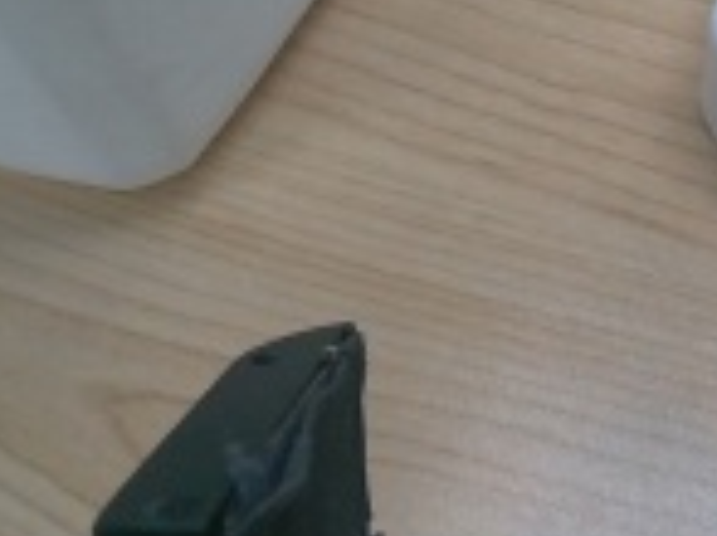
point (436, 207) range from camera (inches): 6.5
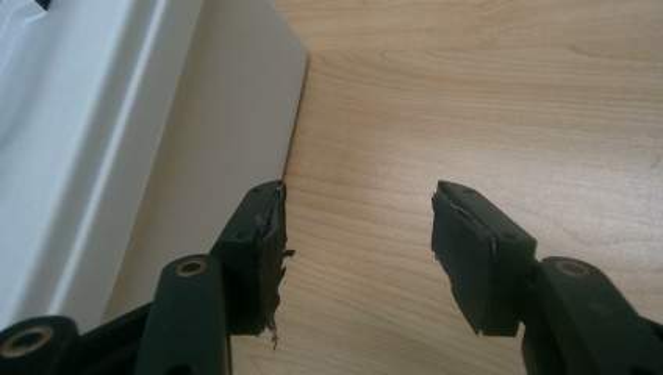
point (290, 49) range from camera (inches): 10.0
